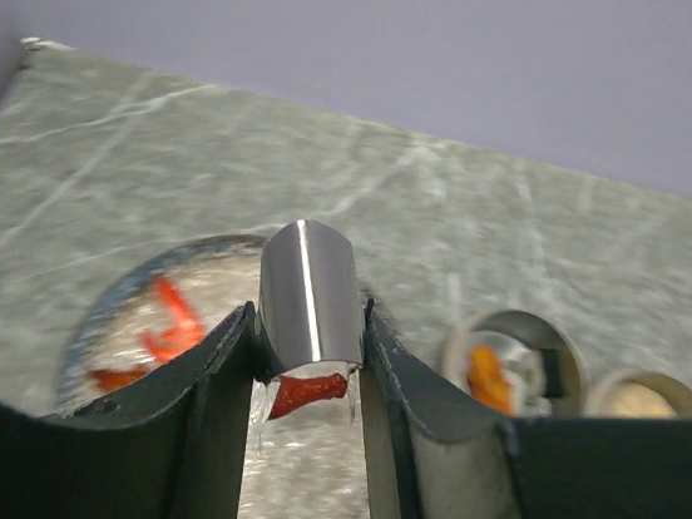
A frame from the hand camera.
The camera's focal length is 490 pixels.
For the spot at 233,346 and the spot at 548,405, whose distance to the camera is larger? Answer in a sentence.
I think the spot at 548,405.

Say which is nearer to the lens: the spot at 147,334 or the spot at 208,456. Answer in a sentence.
The spot at 208,456 is closer to the camera.

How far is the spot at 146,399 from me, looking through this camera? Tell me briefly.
8 cm or so.

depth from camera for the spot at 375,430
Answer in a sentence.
Its depth is about 10 cm.

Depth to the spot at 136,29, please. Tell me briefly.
Approximately 49 cm.

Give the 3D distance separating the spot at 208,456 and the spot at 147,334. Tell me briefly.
roughly 33 cm

